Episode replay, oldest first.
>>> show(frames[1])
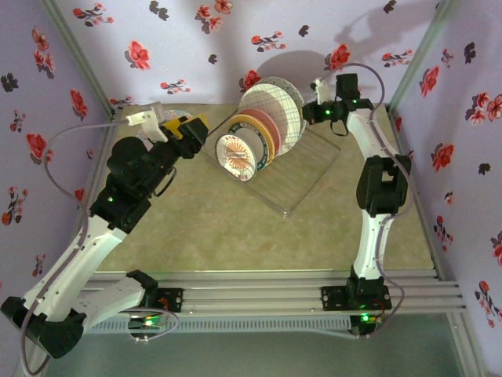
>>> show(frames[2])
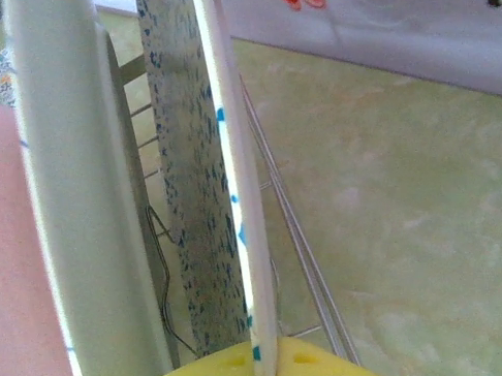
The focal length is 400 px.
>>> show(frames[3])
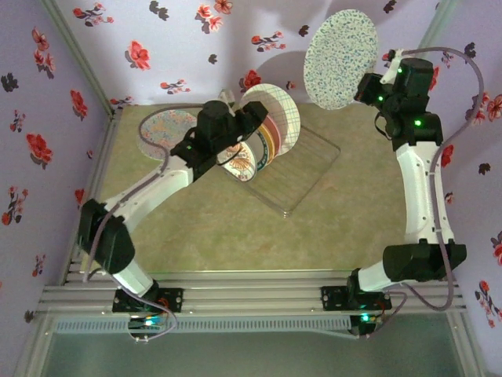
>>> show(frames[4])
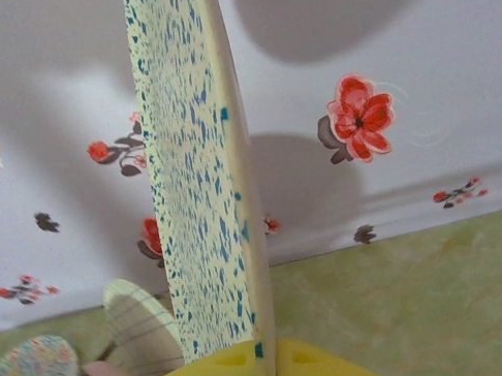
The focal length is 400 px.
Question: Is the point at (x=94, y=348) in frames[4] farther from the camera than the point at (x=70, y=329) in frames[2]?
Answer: Yes.

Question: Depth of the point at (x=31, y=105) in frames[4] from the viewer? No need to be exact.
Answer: Roughly 45 cm.

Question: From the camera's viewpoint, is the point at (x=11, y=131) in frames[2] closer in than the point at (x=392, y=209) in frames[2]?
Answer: Yes.

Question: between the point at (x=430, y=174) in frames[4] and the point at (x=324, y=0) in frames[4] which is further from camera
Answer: The point at (x=430, y=174) in frames[4].

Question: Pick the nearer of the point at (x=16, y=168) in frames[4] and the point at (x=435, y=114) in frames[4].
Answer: The point at (x=435, y=114) in frames[4].

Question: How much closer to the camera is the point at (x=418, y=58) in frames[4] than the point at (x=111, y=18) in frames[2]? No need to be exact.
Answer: 12 cm.

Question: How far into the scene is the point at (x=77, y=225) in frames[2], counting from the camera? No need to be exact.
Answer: Roughly 8 cm.

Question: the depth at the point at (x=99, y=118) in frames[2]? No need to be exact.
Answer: Roughly 9 cm.

